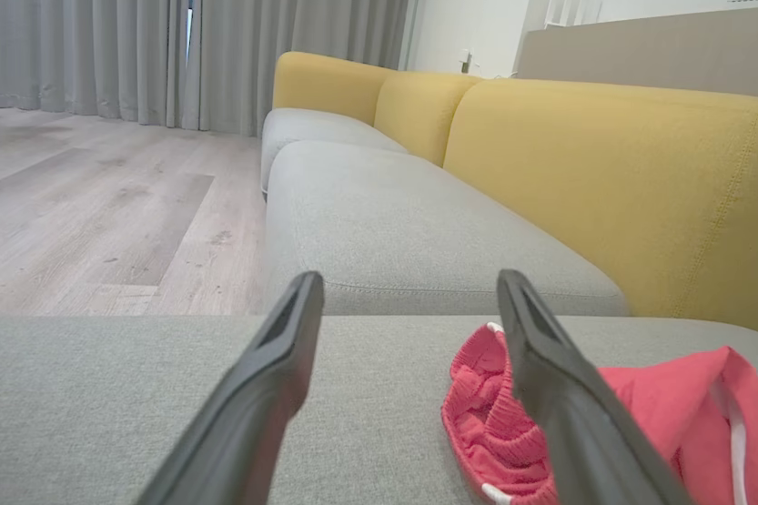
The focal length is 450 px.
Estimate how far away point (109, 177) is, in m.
1.841
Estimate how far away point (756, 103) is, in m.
0.683
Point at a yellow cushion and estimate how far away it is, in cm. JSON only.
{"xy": [683, 182], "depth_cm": 70.9}
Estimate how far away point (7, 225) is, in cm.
125.8
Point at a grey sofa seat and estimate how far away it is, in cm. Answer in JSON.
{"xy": [409, 239], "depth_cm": 68.4}
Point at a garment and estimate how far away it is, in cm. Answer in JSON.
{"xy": [708, 419], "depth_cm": 24.2}
